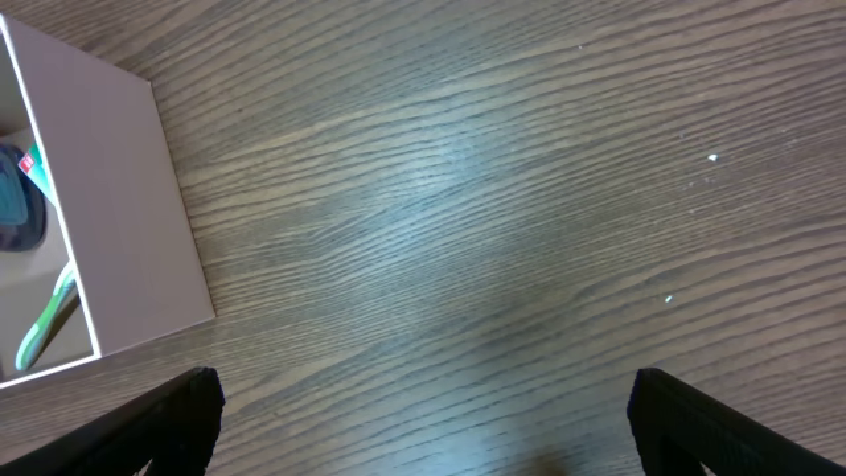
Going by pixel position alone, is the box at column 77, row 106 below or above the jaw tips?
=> above
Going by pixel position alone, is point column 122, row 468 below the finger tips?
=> yes
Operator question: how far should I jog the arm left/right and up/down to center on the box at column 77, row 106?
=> left: 20.0 centimeters, then up: 3.7 centimeters
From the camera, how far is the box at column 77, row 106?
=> 24.7 centimeters
